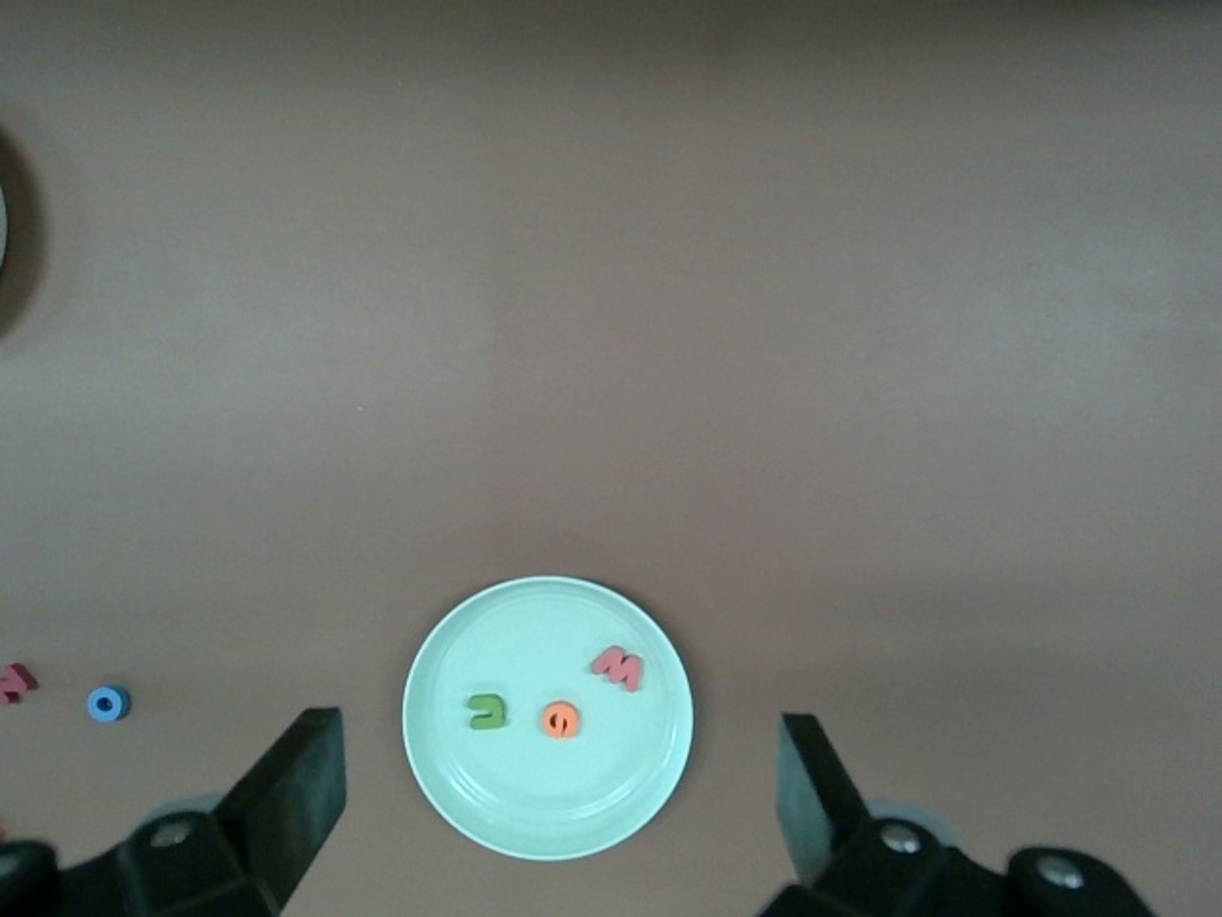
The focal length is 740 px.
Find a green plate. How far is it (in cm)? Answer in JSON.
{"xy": [537, 793], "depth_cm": 52.2}
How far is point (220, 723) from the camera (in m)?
0.531
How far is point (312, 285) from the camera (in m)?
0.516
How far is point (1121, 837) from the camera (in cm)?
52.3
